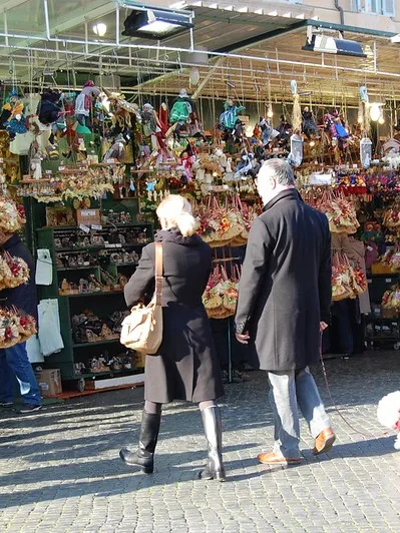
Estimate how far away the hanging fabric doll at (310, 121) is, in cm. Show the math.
Endpoints: (304, 108), (313, 138)
Physical span ≈ 35.9 cm
Span in the image = √((313 - 304)² + (138 - 108)²) = 31 px
Focal length ≈ 1000 px
Depth = focal length × physical span / span in the image = 1000 × 35.9 / 31 = 1158.1 cm
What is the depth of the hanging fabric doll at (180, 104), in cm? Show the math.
Endpoints: (186, 91), (171, 124)
Physical span ≈ 36.3 cm
Span in the image = √((186 - 171)² + (124 - 91)²) = 36 px
Depth = focal length × physical span / span in the image = 1000 × 36.3 / 36 = 1008.3 cm
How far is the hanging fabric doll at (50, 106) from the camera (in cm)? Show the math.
Endpoints: (52, 89), (47, 125)
Physical span ≈ 32.5 cm
Span in the image = √((52 - 47)² + (125 - 89)²) = 36 px
Depth = focal length × physical span / span in the image = 1000 × 32.5 / 36 = 902.8 cm
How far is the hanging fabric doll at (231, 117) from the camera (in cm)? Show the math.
Endpoints: (235, 104), (225, 133)
Physical span ≈ 32.1 cm
Span in the image = √((235 - 225)² + (133 - 104)²) = 31 px
Depth = focal length × physical span / span in the image = 1000 × 32.1 / 31 = 1035.5 cm
